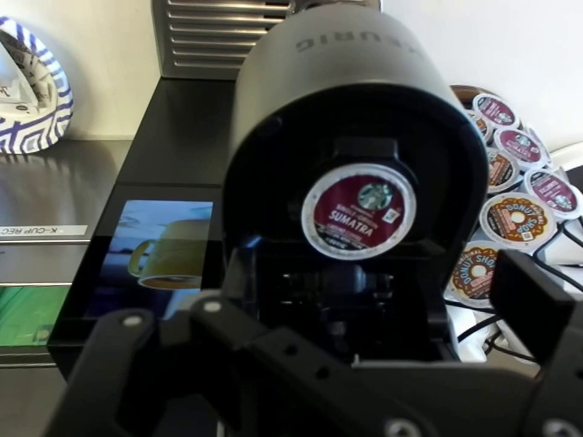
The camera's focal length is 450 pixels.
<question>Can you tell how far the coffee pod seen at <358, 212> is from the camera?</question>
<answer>0.197 meters</answer>
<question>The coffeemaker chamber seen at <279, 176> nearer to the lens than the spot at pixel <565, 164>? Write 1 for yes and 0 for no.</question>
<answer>1</answer>
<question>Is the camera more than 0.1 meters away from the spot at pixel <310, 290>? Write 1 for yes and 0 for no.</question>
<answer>1</answer>
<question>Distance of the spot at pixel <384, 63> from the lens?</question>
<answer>0.177 meters</answer>
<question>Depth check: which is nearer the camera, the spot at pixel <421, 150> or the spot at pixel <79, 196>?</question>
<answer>The spot at pixel <421, 150></answer>
